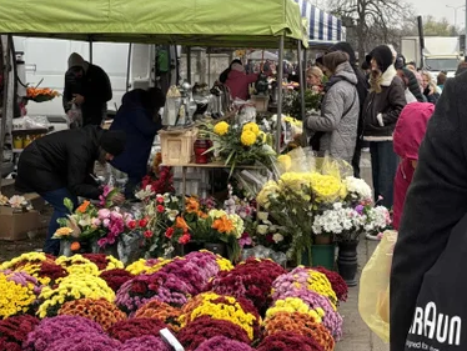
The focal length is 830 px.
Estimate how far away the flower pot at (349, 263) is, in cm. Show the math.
Opposite edges: (348, 240), (348, 286)
Real span ≈ 36.8 cm
Span in the image = 286 − 240 = 46 px
Distance from the camera = focal length × real span ÷ span in the image = 830 × 36.8 ÷ 46 = 664.0 cm
